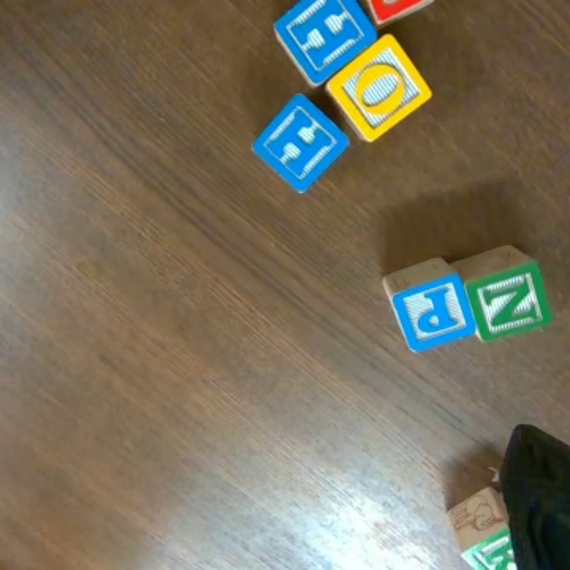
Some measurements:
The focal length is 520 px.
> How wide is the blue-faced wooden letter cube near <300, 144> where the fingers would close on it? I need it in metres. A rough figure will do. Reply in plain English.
A gripper closing on the blue-faced wooden letter cube near <300, 144> needs an opening of about 0.03 metres.
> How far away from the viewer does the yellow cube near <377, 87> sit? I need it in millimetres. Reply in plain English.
The distance from the camera to the yellow cube near <377, 87> is 204 millimetres.
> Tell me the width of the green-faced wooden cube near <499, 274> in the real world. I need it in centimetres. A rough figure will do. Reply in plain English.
In reality, the green-faced wooden cube near <499, 274> is 3 centimetres wide.
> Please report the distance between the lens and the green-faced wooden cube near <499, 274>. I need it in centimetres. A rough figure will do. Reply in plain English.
The estimated depth of the green-faced wooden cube near <499, 274> from the camera is 22 centimetres.
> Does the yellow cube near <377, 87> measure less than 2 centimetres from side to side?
no
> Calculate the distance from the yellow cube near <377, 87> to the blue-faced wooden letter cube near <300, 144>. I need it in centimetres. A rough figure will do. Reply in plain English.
Straight-line distance, the yellow cube near <377, 87> to the blue-faced wooden letter cube near <300, 144>: 4 centimetres.
